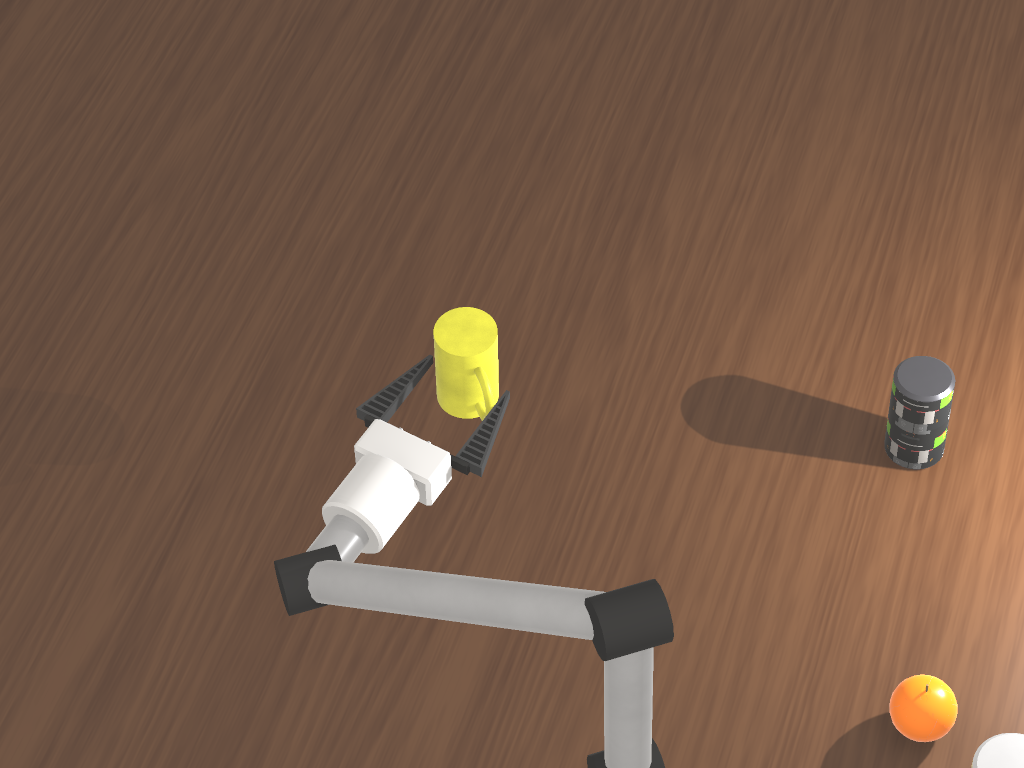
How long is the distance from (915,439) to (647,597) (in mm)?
641

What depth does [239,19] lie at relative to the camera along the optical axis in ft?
10.508

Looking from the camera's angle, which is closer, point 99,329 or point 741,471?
point 741,471

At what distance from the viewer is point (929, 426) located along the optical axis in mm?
2602

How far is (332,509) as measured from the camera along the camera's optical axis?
2421 mm

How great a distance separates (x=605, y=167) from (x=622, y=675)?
1017mm

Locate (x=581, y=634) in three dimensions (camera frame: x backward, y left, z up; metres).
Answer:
(-2.117, -0.061, -0.220)

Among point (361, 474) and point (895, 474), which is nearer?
point (361, 474)

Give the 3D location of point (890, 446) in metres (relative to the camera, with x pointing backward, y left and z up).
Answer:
(-2.655, -0.417, -0.069)

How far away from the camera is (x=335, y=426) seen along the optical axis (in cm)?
272.8

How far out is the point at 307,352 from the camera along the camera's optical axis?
280.4cm

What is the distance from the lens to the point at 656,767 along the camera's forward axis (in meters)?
2.260

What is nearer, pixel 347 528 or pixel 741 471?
pixel 347 528

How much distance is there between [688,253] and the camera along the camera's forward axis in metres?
2.892

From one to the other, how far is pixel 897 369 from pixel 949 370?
0.182ft

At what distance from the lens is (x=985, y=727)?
7.999 ft

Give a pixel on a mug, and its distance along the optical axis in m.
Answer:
[466, 362], 2.509 m

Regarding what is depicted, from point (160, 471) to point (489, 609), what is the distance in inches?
25.04
